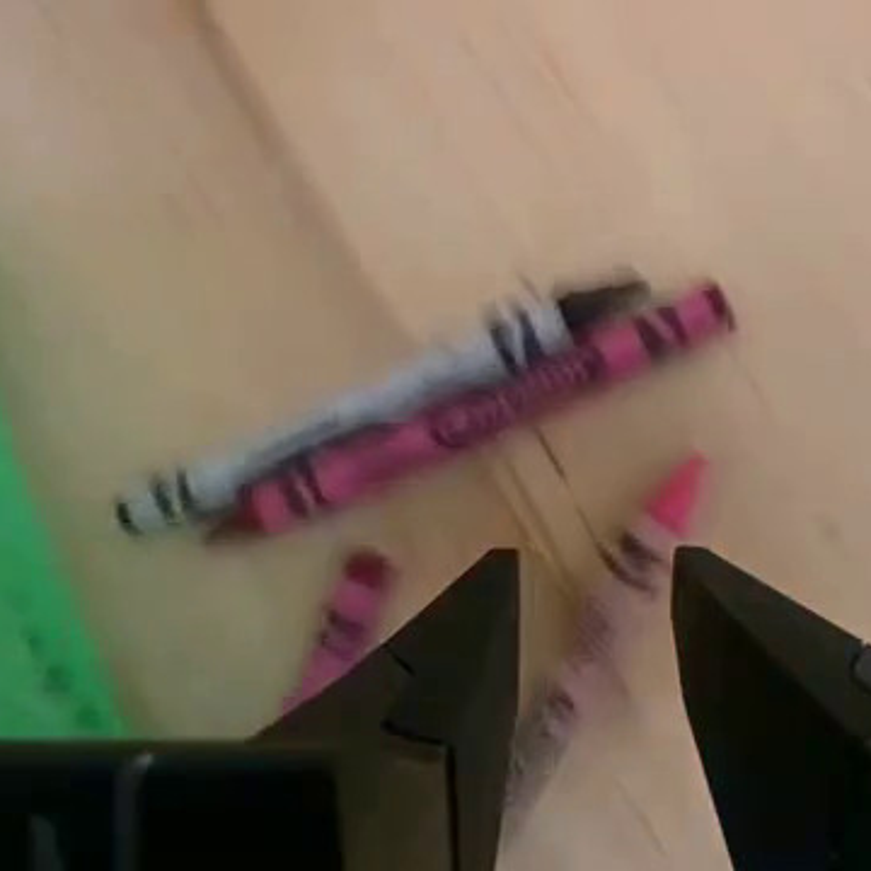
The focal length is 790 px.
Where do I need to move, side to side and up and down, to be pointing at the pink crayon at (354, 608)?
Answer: left by 3.8 centimeters; down by 1.3 centimeters
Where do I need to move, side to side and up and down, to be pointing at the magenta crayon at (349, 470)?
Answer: left by 3.8 centimeters; up by 0.9 centimeters
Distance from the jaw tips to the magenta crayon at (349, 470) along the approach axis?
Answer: approximately 1.6 centimeters
